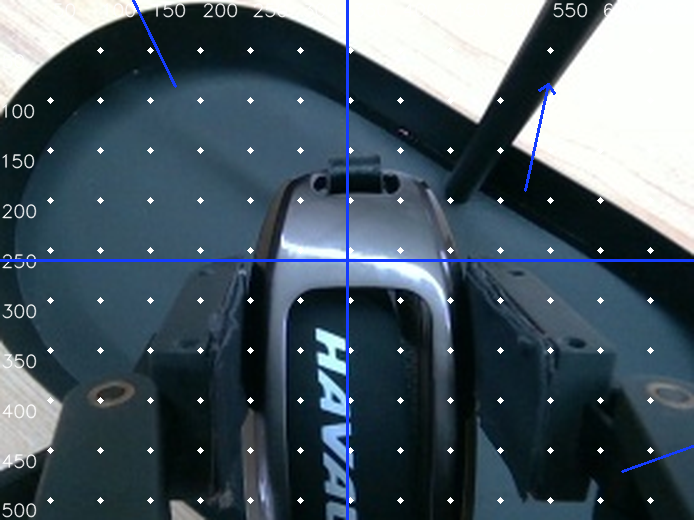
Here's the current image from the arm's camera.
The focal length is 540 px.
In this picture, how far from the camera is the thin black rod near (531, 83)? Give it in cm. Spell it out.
Fourteen centimetres.
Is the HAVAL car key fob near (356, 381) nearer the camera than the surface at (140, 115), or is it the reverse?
The HAVAL car key fob near (356, 381).
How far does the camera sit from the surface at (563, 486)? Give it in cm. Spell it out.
Eight centimetres.
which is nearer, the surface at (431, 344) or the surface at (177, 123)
The surface at (431, 344).
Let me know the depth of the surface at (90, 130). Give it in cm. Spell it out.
Twenty-two centimetres.
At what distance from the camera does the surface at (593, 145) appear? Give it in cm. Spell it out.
Twenty-three centimetres.
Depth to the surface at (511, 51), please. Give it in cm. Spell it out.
Twenty-four centimetres.
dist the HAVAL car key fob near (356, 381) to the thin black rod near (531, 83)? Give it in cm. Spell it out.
Nine centimetres.
